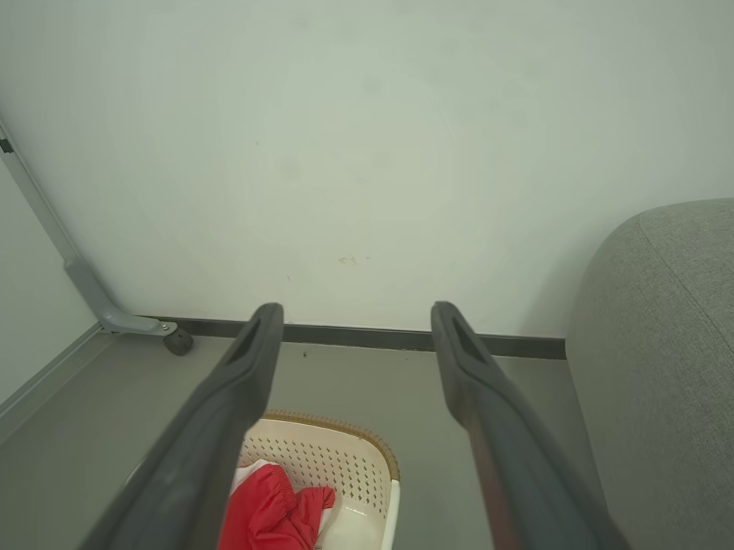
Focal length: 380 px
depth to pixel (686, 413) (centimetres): 25
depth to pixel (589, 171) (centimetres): 48
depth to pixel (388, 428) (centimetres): 58
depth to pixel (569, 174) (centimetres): 49
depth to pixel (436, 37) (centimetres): 45
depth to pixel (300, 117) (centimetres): 55
